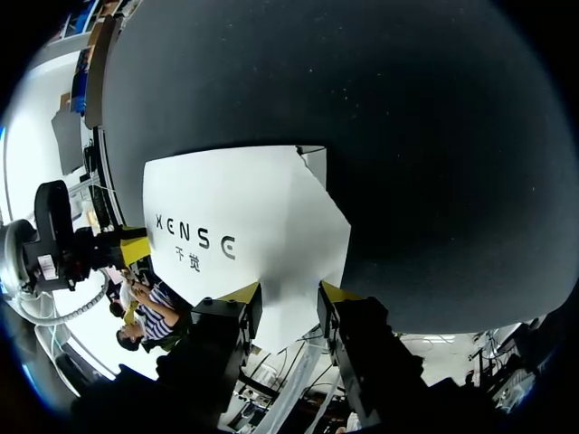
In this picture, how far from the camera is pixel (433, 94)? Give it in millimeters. 73 millimeters.
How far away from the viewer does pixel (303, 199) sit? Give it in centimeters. 10.8 centimeters.
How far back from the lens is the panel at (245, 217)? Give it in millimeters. 121 millimeters.
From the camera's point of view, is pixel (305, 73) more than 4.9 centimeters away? Yes.
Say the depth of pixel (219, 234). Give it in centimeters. 13.4 centimeters.
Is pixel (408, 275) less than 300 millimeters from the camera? Yes.
